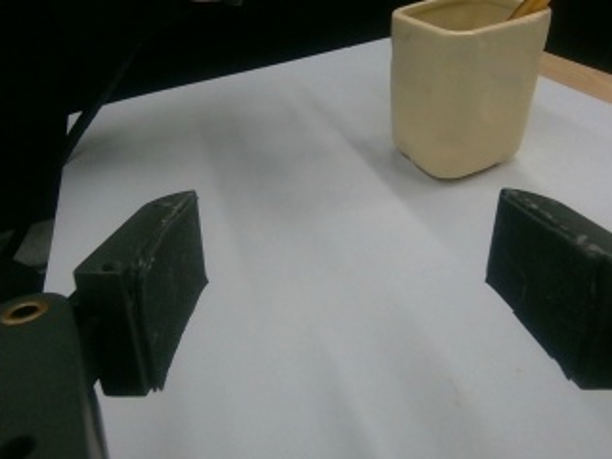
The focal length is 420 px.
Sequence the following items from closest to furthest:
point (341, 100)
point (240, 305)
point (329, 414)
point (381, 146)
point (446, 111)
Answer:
point (329, 414) < point (240, 305) < point (446, 111) < point (381, 146) < point (341, 100)

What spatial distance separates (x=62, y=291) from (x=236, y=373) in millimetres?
145

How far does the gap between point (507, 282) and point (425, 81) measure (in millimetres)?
217

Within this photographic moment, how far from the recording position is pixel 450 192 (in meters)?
0.308

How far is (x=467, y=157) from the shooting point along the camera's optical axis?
298 mm

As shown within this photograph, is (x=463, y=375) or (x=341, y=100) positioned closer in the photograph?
(x=463, y=375)

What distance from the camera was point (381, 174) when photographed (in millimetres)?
337

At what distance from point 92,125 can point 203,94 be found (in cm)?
13.1

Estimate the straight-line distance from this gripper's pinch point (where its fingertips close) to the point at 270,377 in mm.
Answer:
125

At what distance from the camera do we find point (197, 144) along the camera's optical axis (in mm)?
415

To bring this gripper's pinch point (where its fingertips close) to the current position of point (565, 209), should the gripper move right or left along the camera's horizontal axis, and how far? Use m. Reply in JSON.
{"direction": "right", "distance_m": 0.044}

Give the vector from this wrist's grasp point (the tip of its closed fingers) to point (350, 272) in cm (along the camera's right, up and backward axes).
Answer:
(1.6, -2.0, -14.8)

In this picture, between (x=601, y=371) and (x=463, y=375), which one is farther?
(x=463, y=375)

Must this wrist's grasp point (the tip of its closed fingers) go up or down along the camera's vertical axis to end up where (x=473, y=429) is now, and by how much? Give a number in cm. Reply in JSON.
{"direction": "down", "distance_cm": 8.1}

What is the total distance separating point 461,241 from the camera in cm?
26.8

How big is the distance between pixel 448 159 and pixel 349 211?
0.081 m

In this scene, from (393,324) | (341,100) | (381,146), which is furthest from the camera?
(341,100)

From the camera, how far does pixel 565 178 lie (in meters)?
0.303

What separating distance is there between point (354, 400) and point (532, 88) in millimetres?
240

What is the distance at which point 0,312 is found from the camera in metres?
0.069

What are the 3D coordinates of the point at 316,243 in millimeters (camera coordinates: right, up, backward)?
(7, -10, -283)

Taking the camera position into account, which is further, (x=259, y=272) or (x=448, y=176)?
(x=448, y=176)

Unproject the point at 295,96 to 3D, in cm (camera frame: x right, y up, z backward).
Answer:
(-1.2, 15.2, -47.4)

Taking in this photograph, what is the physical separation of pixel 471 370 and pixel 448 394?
0.018m

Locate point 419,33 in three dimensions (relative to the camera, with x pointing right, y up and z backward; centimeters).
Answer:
(7.3, 12.6, -26.5)

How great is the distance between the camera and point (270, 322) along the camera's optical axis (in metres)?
0.239

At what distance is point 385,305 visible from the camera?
237mm
